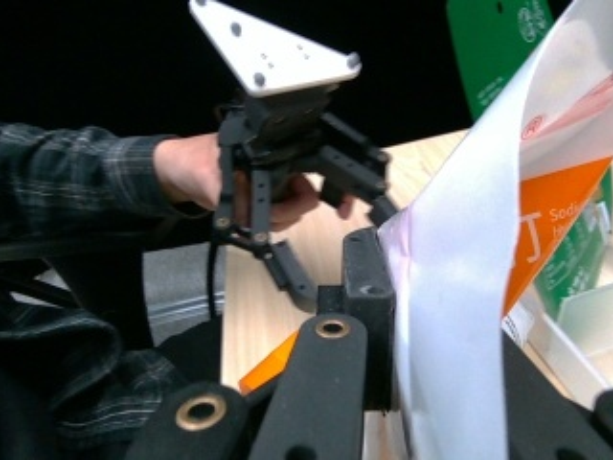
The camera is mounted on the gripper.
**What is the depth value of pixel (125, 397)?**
approx. 33.0 cm

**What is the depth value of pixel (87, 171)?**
approx. 37.7 cm

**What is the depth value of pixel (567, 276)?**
approx. 25.4 cm

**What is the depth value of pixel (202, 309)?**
approx. 133.6 cm

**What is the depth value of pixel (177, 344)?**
approx. 43.6 cm

